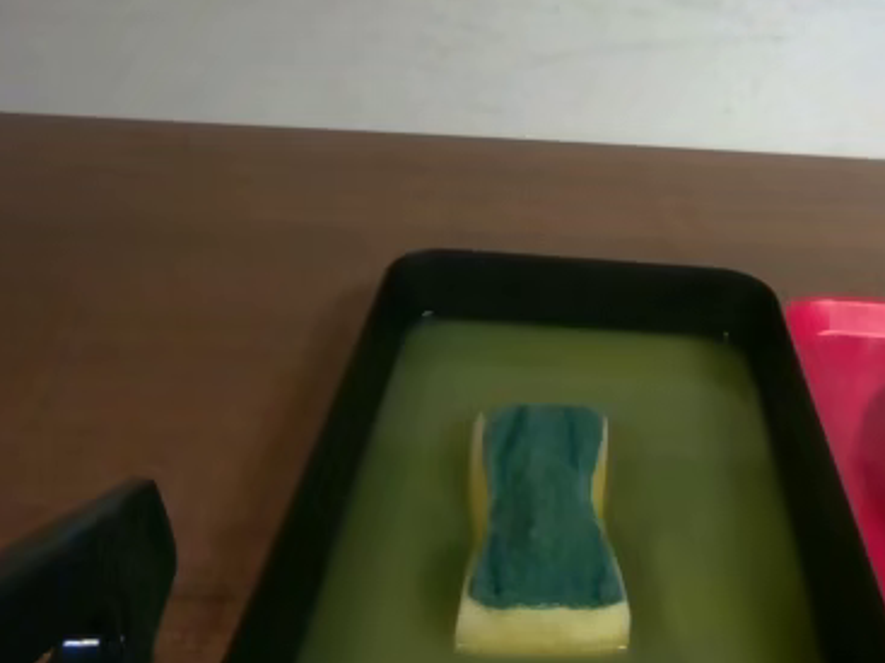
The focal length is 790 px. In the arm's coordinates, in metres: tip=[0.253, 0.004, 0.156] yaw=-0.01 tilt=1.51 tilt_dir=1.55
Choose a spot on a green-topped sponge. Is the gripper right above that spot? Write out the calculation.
Green-topped sponge: pixel (546, 603)
Where the gripper would land: below the image
Offset right in the image ≈ 0.006 m
Offset up in the image ≈ 0.087 m
Image right, in the arm's axes = (cos(yaw), sin(yaw)) = (cos(-0.01), sin(-0.01)) = (1.000, -0.010)
Image up, in the arm's axes = (-sin(yaw), cos(yaw)) = (0.010, 1.000)
Move = offset right × image right + offset up × image up = 0.006 × (1.000, -0.010) + 0.087 × (0.010, 1.000) = (0.007, 0.087) m
Goal = tip + move = (0.253, 0.004) + (0.007, 0.087) = (0.260, 0.091) m
Length of the move = √(0.007² + 0.087²) = 0.087 m
Lined up (within 0.02 m)? 0.087 ≥ 0.02, so no
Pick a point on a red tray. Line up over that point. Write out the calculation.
Red tray: pixel (878, 348)
Where the gripper would land: below the image
Offset right in the image ≈ 0.178 m
Offset up in the image ≈ 0.260 m
Image right, in the arm's axes = (cos(yaw), sin(yaw)) = (cos(-0.01), sin(-0.01)) = (1.000, -0.010)
Image up, in the arm's axes = (-sin(yaw), cos(yaw)) = (0.010, 1.000)
Move = offset right × image right + offset up × image up = 0.178 × (1.000, -0.010) + 0.260 × (0.010, 1.000) = (0.181, 0.258) m
Goal = tip + move = (0.253, 0.004) + (0.181, 0.258) = (0.434, 0.262) m
Length of the move = √(0.181² + 0.258²) = 0.315 m
Already lined up (within 0.02 m)? 0.315 ≥ 0.02, so no
